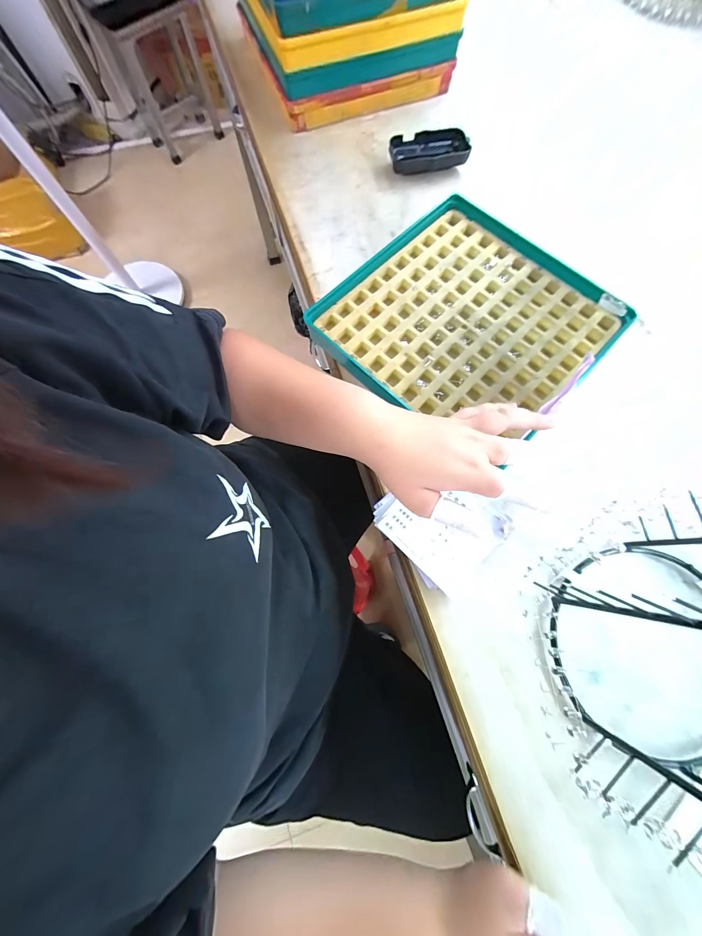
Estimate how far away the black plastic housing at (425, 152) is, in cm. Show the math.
Endpoints: (390, 157), (471, 146)
Actual size ≈ 11.7 cm
Apparent size = √((471 − 390)² + (157 − 146)²) = 82 px
Focal length ≈ 320 px
Distance = focal length × actual size ÷ apparent size = 320 × 11.7 ÷ 82 = 45.7 cm
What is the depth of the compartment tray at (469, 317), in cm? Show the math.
Endpoints: (306, 311), (635, 319)
Actual size ≈ 37.9 cm
Apparent size = √((635 − 306)² + (319 − 311)²) = 329 px
Distance = focal length × actual size ÷ apparent size = 320 × 37.9 ÷ 329 = 36.9 cm
